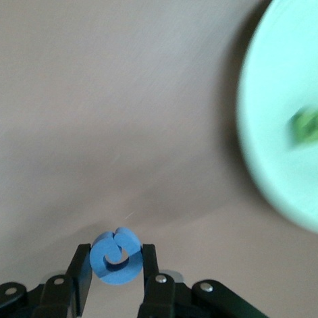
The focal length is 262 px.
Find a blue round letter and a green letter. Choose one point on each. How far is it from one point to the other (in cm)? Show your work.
Blue round letter: pixel (115, 256), depth ≈ 14.8 cm
Green letter: pixel (316, 125), depth ≈ 18.7 cm
Offset in the image plane ≈ 16.3 cm
Depth offset = 18.7 - 14.8 = 3.9 cm
Straight-line distance = √(offset in the image plane² + depth offset²) = √(16.3² + 3.9²) = 16.8 cm
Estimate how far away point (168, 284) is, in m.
0.112
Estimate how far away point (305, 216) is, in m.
0.185
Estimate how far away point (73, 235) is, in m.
0.203
